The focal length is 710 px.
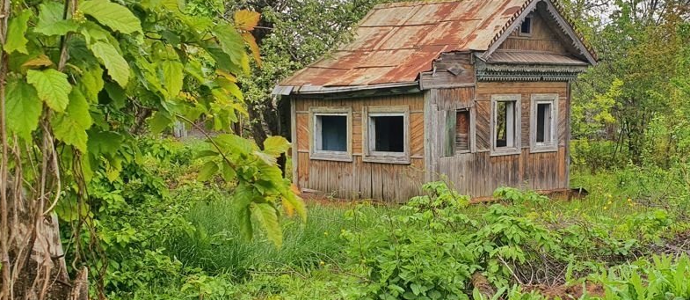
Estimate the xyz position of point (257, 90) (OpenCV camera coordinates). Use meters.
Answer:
(-1.66, -1.16, 13.90)

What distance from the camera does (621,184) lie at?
15.3 meters

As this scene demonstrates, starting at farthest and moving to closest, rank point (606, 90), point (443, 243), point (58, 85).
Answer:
point (606, 90) > point (443, 243) > point (58, 85)

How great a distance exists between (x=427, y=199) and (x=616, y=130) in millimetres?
15686

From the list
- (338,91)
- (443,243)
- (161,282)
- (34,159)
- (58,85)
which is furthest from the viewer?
(338,91)

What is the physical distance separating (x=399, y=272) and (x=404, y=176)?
802 cm

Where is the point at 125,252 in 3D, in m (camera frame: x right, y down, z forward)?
(-2.18, 1.02, 7.36)

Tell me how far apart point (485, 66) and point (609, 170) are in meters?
7.85

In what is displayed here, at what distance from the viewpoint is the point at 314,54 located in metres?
15.2

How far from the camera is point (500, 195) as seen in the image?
19.5 feet

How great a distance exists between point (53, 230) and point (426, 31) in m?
12.5

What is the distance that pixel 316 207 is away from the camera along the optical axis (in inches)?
419

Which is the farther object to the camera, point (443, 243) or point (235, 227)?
point (235, 227)

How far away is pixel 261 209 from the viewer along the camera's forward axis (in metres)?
2.04

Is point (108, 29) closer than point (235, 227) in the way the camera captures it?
Yes

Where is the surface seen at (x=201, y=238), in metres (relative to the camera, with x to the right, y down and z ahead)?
(-1.53, 0.95, 7.85)

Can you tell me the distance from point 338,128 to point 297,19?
2.74m

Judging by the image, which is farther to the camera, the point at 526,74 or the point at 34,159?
the point at 526,74

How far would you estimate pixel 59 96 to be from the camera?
5.07 ft

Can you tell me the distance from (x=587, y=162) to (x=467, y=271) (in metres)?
15.6

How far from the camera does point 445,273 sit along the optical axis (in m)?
5.05

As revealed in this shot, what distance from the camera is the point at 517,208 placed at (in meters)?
5.91

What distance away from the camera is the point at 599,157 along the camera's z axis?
1959 cm
